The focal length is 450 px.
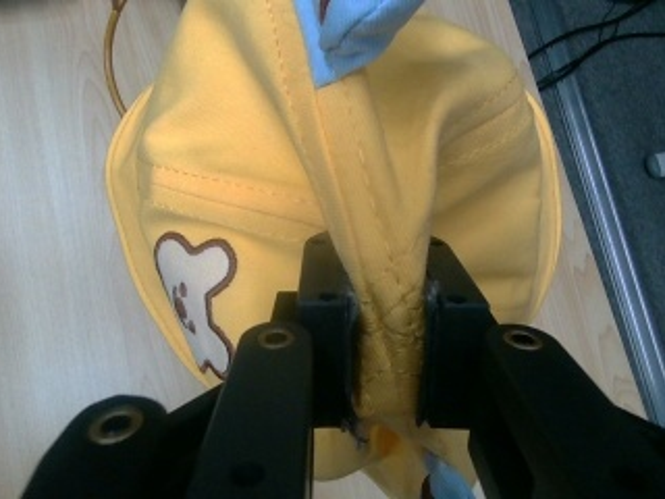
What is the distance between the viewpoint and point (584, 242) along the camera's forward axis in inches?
19.83

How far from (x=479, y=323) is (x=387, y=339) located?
0.059 feet

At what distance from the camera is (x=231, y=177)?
4.82 inches

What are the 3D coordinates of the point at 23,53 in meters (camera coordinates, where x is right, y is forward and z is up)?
(-0.282, 0.407, 0.180)

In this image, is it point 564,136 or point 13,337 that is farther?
point 564,136

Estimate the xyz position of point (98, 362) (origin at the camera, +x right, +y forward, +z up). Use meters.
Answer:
(-0.196, 0.375, -0.095)

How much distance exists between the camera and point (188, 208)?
12.5 cm

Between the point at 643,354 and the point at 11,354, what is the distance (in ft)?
4.646

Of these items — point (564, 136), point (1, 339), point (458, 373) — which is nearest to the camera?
point (458, 373)

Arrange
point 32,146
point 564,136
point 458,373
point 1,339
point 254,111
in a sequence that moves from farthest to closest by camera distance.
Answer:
1. point 564,136
2. point 32,146
3. point 1,339
4. point 254,111
5. point 458,373

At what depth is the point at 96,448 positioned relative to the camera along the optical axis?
54mm

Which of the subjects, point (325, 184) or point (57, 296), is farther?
point (57, 296)

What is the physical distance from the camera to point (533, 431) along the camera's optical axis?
0.186 ft

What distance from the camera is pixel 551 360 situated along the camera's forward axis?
68 mm

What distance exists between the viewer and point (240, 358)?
68 mm

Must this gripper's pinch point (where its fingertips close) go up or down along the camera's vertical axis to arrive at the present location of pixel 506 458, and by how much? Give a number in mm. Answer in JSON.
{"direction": "down", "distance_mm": 26}

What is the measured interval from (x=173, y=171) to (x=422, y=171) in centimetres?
7.2

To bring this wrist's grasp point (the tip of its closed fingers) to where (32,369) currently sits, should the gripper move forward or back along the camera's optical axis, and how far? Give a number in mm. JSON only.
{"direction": "forward", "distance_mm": 251}

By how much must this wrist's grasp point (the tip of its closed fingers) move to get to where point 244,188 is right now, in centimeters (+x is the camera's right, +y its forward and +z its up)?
(-3.1, 0.9, 2.3)

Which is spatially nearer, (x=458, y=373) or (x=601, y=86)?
(x=458, y=373)

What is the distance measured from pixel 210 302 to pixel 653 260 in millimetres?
1500

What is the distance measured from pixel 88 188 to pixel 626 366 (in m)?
0.572

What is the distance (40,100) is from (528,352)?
46.9 cm

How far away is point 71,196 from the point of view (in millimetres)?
393

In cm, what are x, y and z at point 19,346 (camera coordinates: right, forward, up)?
(-25.6, 36.5, -7.9)

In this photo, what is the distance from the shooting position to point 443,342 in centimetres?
8.0

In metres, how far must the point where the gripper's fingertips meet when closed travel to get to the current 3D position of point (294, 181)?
0.030
